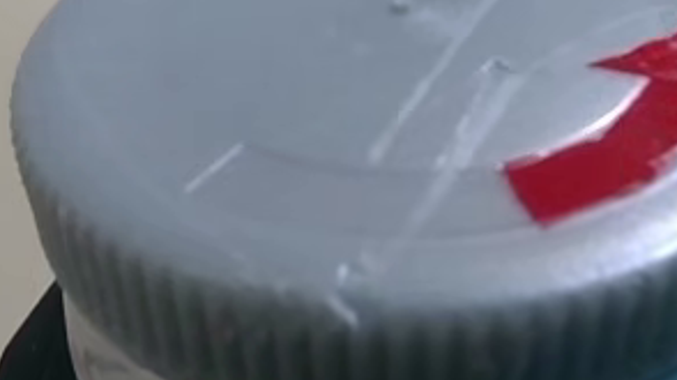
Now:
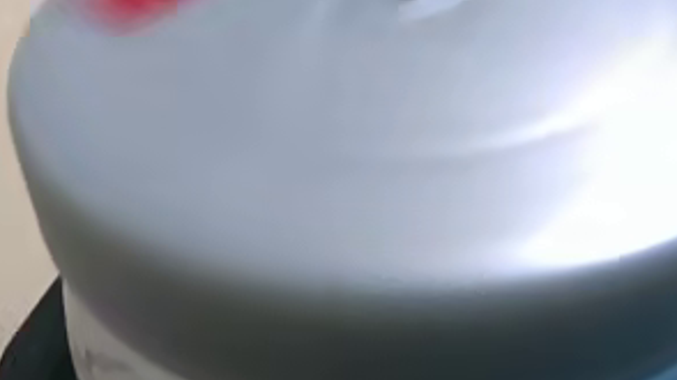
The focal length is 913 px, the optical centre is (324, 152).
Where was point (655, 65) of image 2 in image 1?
moved
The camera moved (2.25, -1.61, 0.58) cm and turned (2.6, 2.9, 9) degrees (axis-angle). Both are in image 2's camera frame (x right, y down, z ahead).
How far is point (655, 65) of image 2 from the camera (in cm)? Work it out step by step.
Same point in image 1: it moved, so can't triangulate
Depth: about 6.3 cm
